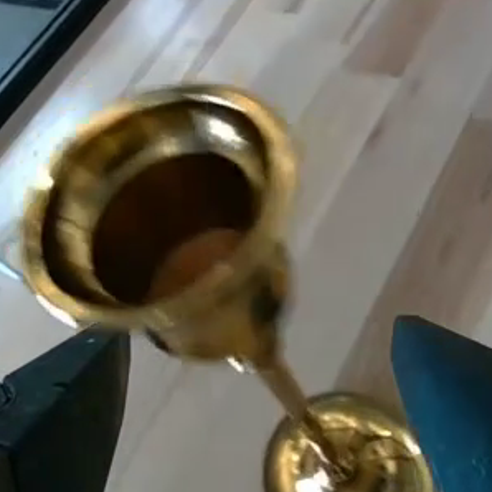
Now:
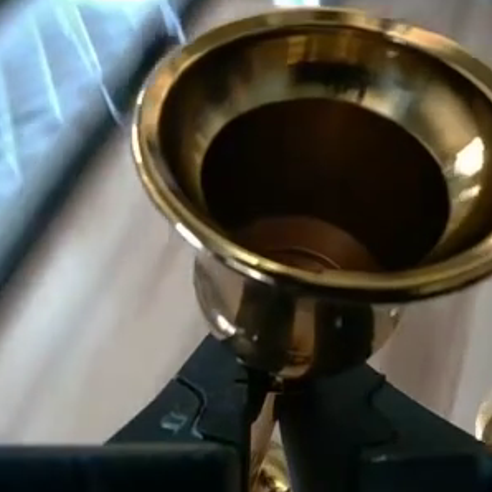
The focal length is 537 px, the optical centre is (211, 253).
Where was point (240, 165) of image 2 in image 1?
moved
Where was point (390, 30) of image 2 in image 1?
moved
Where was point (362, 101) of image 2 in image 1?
moved
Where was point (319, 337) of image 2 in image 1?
on the gripper
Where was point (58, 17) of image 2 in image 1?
out of view
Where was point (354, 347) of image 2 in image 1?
on the gripper
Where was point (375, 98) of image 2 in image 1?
moved
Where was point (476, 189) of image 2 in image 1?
moved
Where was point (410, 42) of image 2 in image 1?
moved
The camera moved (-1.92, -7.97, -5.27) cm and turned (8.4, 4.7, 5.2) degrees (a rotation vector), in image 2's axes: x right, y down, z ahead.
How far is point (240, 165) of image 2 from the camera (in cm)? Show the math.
Match in image 1: it moved, so can't triangulate
Depth ≈ 8.9 cm
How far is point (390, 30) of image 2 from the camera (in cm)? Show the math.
Match in image 1: it moved, so can't triangulate
Depth ≈ 8.1 cm
